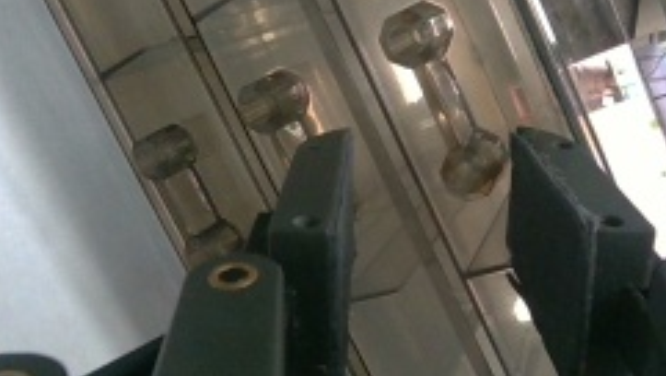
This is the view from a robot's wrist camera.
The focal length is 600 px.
What is the distance between the camera and pixel [111, 236] (cm)? Use a full sentence.
Answer:
By my estimate, pixel [111, 236] is 14.7 cm from the camera.
Pixel [595, 366] is how far from the camera (cm)? Use a full sentence.
Answer:
By my estimate, pixel [595, 366] is 7.4 cm from the camera.
What is the direct line distance between pixel [438, 170] and pixel [595, 366] (cm)? Use a full sentence.
Answer:
The distance separating pixel [438, 170] and pixel [595, 366] is roughly 3.5 cm.
